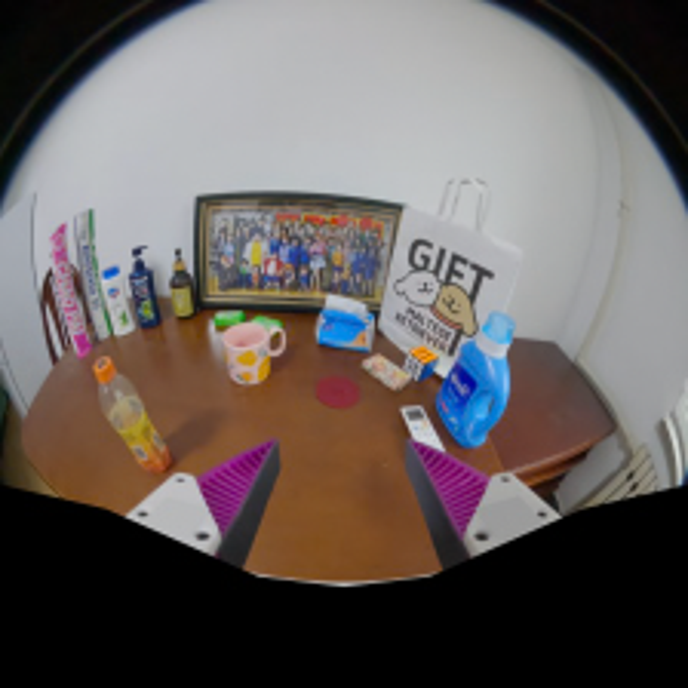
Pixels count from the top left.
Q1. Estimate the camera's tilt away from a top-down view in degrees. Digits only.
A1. 56

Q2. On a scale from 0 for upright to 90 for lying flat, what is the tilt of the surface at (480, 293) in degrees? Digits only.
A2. 0

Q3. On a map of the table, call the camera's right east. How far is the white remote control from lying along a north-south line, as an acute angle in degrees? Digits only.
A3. 15

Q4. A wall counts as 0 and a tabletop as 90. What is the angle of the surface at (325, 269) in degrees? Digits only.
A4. 10

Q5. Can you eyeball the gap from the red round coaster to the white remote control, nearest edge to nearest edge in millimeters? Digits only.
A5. 89

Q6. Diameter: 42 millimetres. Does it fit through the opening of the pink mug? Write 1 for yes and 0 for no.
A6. 1

